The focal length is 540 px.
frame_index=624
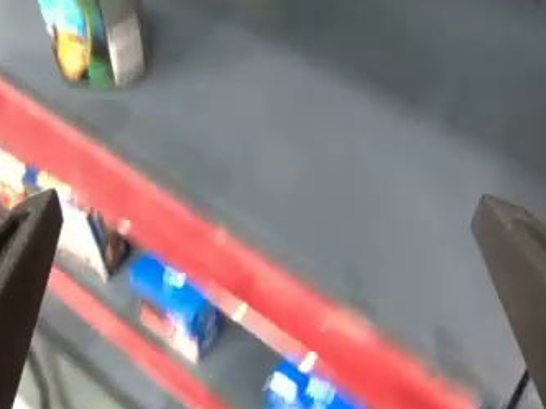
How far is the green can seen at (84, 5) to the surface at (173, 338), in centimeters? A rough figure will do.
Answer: 38
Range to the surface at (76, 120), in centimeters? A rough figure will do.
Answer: 34
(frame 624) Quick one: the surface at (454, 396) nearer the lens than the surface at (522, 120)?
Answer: Yes
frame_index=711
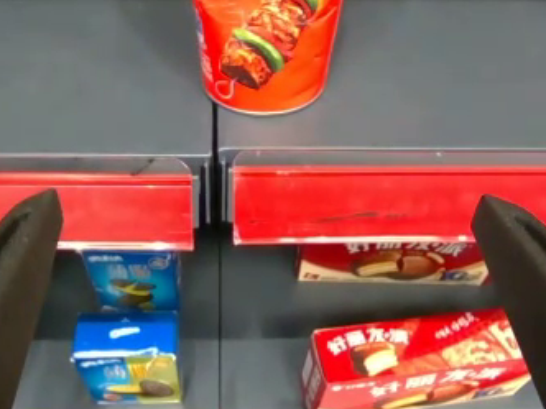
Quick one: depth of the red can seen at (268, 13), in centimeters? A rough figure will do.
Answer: 23
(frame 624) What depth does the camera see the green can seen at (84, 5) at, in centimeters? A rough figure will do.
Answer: 31
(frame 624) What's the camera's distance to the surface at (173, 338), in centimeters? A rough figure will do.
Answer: 58
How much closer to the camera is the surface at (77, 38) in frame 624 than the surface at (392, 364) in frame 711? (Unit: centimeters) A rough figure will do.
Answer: 14
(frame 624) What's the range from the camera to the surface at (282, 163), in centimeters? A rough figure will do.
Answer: 32
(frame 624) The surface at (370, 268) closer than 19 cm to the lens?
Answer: No
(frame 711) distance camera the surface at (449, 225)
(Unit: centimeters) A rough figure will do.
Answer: 27
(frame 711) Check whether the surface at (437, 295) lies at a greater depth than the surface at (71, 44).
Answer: Yes
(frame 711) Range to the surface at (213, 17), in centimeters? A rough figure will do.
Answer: 23
